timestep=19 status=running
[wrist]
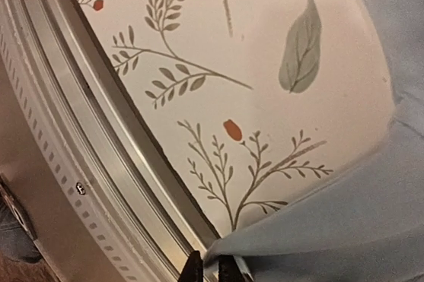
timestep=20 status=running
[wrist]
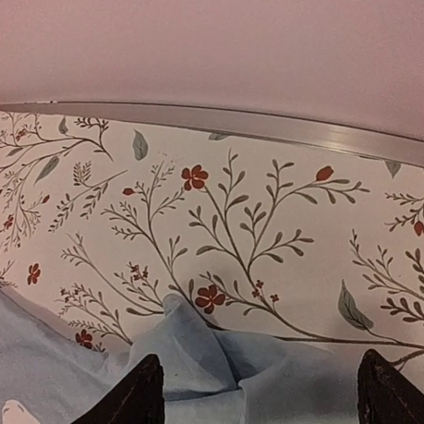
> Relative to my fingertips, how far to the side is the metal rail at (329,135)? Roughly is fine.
right: 4 cm
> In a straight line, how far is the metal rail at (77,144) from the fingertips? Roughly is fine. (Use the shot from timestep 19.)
approximately 11 cm
